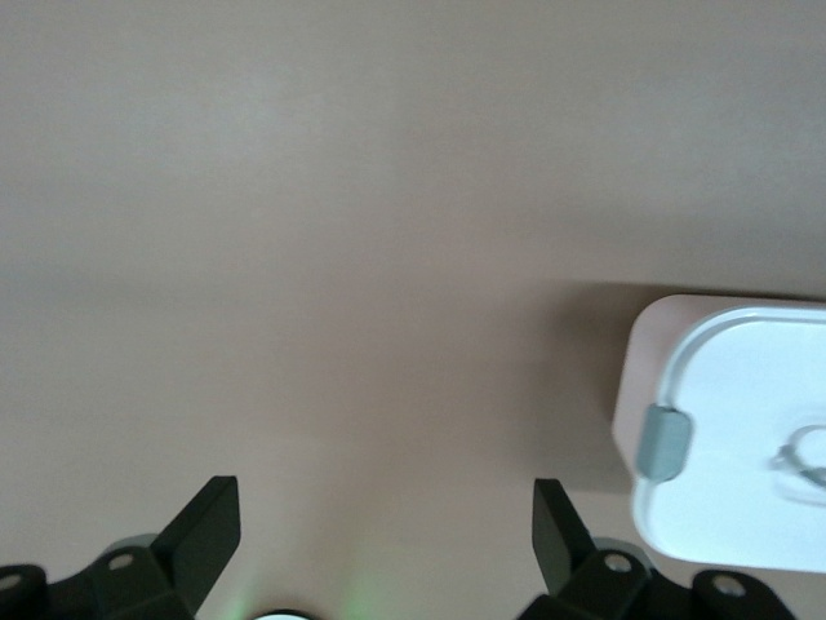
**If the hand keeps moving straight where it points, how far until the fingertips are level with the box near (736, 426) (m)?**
0.233 metres

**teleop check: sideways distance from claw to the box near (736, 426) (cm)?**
right 26.8 centimetres

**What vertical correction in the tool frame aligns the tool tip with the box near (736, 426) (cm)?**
down 4.8 centimetres

